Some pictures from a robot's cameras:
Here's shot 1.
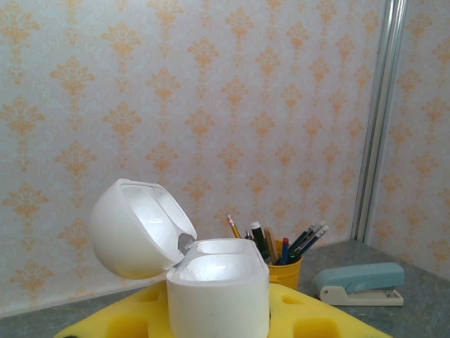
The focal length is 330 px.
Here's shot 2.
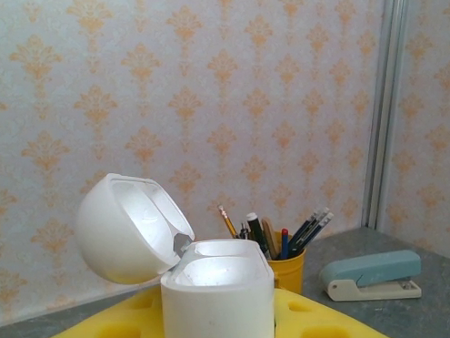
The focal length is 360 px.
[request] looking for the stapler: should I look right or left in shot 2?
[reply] Right
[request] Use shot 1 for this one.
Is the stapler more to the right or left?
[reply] Right
